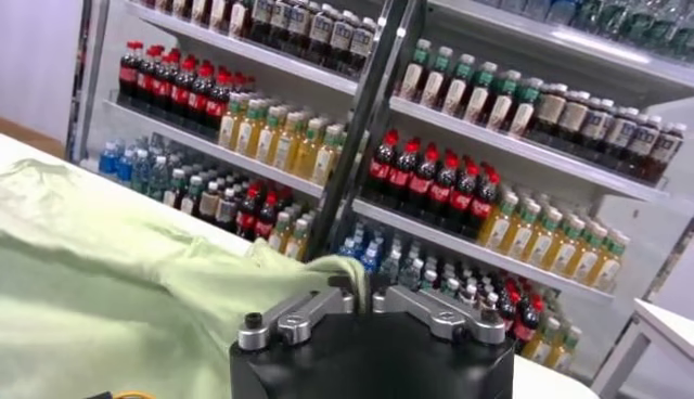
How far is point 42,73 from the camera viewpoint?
78.95 inches

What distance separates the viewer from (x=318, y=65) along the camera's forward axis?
118.2 cm

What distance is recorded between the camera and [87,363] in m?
0.261

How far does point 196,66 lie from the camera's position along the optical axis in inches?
51.34

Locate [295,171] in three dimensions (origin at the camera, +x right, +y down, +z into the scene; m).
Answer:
(-0.191, -0.110, 1.237)

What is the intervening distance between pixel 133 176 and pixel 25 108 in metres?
1.408

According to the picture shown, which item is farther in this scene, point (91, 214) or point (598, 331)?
point (598, 331)

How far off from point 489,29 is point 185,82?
102.9 centimetres

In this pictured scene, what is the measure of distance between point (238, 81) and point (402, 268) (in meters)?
0.889

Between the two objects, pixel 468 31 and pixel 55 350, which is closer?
pixel 55 350

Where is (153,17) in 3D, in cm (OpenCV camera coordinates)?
(-66.7, -62.8, 120.3)

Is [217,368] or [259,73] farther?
[259,73]

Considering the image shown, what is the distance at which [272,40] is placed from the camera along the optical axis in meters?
1.195

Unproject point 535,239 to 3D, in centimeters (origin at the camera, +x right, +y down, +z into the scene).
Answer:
(58.2, 11.1, 113.2)

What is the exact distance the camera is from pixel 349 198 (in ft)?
3.775

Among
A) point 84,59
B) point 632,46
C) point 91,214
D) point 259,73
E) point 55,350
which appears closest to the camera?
point 55,350

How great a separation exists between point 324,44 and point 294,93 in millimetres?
362

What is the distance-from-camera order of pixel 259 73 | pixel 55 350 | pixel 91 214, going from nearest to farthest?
1. pixel 55 350
2. pixel 91 214
3. pixel 259 73

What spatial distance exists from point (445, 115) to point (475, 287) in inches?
22.54

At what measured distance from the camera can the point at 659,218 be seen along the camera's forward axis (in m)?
1.057

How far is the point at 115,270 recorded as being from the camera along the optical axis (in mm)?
344

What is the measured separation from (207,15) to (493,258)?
1246 millimetres

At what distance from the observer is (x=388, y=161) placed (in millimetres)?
1174
